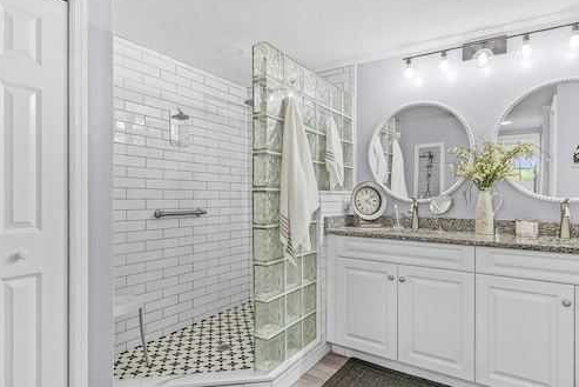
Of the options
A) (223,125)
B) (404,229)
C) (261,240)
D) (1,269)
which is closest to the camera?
(1,269)

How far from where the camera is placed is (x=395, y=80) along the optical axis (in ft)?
10.2

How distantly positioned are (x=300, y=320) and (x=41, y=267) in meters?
1.59

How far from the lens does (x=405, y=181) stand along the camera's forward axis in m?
3.03

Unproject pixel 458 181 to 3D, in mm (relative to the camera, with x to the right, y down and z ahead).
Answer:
(1264, -84, 2818)

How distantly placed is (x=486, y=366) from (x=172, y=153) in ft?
8.74

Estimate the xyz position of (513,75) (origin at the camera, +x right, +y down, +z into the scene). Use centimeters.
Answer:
(155, -81, 264)

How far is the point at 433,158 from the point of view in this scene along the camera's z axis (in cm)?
293

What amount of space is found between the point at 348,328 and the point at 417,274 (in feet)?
2.20

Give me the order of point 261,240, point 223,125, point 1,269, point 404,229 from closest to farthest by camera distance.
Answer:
1. point 1,269
2. point 261,240
3. point 404,229
4. point 223,125

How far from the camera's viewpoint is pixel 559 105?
2.51 m

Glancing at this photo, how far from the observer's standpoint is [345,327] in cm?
268

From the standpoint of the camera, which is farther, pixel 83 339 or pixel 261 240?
pixel 261 240

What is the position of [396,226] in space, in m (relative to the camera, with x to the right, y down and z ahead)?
(0.85, 0.27, 2.99)

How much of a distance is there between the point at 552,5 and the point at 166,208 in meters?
2.98

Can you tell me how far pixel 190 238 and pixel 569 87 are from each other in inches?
118

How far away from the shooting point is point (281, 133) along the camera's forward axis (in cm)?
230

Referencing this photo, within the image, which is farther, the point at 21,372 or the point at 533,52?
the point at 533,52

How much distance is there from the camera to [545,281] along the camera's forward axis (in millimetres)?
1999

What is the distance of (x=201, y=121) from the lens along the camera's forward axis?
11.0ft

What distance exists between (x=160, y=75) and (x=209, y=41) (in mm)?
514

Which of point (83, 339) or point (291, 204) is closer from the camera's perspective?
point (83, 339)

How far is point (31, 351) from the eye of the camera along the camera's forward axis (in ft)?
5.33
